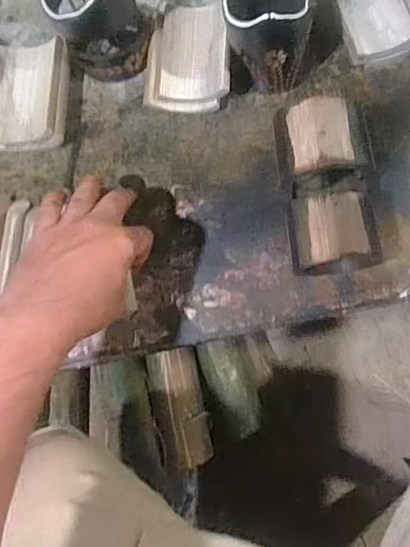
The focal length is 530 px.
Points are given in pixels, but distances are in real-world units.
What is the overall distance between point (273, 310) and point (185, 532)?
0.708 ft

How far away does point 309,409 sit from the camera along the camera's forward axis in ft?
3.22

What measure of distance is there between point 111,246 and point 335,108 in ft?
0.67

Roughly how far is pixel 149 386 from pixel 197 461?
137mm

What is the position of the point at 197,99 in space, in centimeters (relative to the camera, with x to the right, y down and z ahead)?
(-0.7, -18.0, 51.9)

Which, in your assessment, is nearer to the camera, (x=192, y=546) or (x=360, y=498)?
(x=192, y=546)

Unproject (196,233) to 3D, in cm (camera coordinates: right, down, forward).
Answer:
(-0.5, -4.4, 51.7)

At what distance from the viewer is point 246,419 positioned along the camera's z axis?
88.2cm

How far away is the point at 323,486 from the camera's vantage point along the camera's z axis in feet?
3.15

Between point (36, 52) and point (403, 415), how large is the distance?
81.1 cm

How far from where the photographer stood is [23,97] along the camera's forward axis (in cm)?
55.1

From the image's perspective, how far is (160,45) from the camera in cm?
53.0

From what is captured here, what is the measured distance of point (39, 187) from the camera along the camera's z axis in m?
0.55

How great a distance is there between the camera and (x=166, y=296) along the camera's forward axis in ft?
1.67

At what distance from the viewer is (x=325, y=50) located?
0.53m

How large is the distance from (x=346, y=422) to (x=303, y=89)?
2.131ft

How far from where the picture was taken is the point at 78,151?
553 millimetres

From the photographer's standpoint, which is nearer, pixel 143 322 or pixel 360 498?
pixel 143 322

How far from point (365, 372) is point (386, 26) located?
25.77 inches

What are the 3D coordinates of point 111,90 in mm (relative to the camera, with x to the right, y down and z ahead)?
(-99, -200, 560)
